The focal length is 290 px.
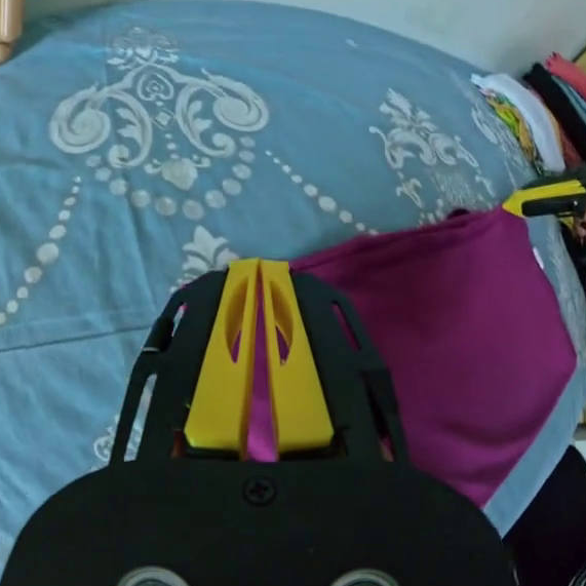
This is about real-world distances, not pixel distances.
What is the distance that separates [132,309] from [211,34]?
17.73 inches

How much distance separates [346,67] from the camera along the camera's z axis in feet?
1.395

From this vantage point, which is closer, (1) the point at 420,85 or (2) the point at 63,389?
(2) the point at 63,389

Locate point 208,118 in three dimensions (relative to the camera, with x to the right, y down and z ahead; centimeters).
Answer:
(-9.7, -20.8, 29.5)

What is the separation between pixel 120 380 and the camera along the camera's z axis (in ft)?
0.658

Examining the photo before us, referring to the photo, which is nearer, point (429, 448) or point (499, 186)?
point (429, 448)

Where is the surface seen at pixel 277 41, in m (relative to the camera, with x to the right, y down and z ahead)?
(-0.014, -0.433, 0.383)

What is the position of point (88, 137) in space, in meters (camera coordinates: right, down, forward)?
(-0.222, -0.171, 0.237)

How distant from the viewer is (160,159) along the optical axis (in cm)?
26.2

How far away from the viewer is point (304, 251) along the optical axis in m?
0.291

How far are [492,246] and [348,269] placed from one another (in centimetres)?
28.0

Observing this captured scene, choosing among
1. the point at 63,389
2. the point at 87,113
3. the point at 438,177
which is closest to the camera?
the point at 63,389

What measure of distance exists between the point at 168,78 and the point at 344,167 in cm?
26.2

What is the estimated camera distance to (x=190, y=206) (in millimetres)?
261

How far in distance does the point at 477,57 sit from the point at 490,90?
310 millimetres

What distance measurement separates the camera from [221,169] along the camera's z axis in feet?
0.929

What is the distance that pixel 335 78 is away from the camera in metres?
0.401

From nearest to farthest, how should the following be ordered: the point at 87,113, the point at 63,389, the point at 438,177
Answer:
1. the point at 63,389
2. the point at 87,113
3. the point at 438,177

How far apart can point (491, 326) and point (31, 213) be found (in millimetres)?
568

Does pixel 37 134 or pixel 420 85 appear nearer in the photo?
pixel 37 134

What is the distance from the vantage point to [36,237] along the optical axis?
0.647 feet

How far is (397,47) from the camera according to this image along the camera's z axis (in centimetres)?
54.9

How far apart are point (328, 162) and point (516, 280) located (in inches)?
14.26
